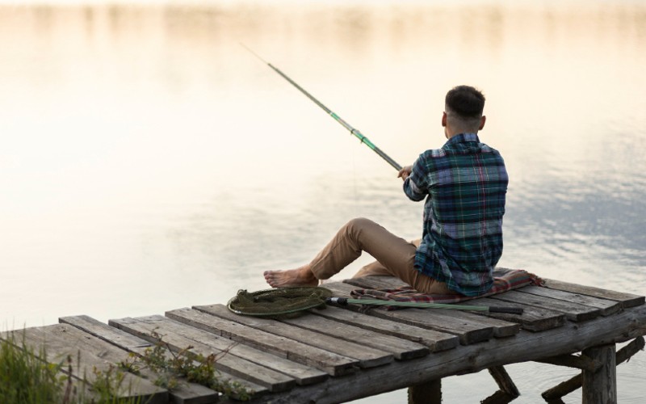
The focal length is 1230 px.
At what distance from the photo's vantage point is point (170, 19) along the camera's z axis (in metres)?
25.7

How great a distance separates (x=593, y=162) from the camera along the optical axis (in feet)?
35.7

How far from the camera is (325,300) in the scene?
5.00 m

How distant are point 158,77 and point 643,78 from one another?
641cm

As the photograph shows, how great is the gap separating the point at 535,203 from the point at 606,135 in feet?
10.9

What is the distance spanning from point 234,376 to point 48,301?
3.31 metres

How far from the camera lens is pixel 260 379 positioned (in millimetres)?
3984

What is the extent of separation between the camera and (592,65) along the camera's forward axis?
17.9m

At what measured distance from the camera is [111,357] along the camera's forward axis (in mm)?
4281

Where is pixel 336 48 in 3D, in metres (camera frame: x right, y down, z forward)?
(0.21, -2.42, 19.31)

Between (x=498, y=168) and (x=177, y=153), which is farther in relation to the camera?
(x=177, y=153)

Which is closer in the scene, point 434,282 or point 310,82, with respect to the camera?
point 434,282

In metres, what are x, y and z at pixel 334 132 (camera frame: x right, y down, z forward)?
(0.12, -0.70, 12.31)

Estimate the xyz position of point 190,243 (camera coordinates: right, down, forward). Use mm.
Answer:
(-883, 278, 8203)

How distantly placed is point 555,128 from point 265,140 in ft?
10.0

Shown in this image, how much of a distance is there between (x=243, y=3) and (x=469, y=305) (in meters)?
25.2

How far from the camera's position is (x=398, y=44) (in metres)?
20.0

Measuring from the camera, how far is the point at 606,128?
12.6 meters

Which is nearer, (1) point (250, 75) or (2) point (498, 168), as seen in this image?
(2) point (498, 168)

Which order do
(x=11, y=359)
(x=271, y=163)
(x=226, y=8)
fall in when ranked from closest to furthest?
(x=11, y=359) → (x=271, y=163) → (x=226, y=8)

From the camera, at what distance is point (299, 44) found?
19.4 m

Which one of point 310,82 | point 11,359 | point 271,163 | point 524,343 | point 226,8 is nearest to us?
point 11,359

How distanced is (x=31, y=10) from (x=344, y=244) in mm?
24711
